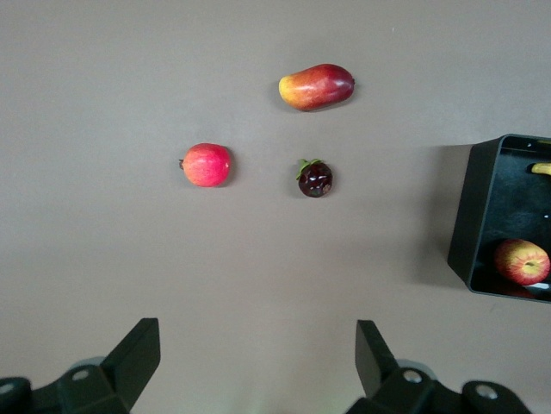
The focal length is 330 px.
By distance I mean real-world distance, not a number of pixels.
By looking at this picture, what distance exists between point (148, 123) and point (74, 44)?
0.636 feet

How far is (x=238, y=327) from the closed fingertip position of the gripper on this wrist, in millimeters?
529

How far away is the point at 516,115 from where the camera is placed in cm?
55.9

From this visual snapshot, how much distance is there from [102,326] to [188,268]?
0.757ft

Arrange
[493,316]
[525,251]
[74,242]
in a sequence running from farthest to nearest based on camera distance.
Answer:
[74,242]
[493,316]
[525,251]

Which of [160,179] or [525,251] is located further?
[160,179]

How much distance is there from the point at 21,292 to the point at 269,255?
0.529 m

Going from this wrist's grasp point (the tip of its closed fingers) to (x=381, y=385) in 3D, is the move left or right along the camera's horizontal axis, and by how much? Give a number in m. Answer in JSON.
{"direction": "right", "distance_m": 0.042}

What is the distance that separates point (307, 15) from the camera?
1.843 ft

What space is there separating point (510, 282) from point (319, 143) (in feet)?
1.314

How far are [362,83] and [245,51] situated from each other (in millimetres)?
210

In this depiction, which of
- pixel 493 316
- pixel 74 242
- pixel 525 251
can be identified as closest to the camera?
pixel 525 251

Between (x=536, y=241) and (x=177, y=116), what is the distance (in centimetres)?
68.0

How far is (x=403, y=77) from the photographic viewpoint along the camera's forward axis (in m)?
0.563

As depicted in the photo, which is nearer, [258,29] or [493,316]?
[258,29]

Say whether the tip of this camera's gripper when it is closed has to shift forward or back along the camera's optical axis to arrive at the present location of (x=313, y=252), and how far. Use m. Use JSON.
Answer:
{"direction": "forward", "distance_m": 0.460}

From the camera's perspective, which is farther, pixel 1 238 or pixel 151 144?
pixel 1 238

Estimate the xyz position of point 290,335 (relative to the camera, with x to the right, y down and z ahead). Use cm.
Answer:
(2.4, 24.4, 65.5)

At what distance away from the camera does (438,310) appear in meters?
0.623

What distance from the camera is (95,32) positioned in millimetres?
595

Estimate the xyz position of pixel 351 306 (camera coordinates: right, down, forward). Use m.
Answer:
(0.140, 0.183, 0.635)

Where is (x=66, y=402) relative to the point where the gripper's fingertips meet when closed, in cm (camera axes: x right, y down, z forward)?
(-4.8, -0.9, -7.2)

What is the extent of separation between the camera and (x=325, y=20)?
22.06 inches

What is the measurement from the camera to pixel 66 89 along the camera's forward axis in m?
0.615

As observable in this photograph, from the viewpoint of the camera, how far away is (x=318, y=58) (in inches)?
22.46

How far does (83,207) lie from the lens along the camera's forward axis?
0.649 m

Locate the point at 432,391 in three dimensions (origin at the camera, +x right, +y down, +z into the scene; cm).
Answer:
(4.6, 5.4, 9.9)
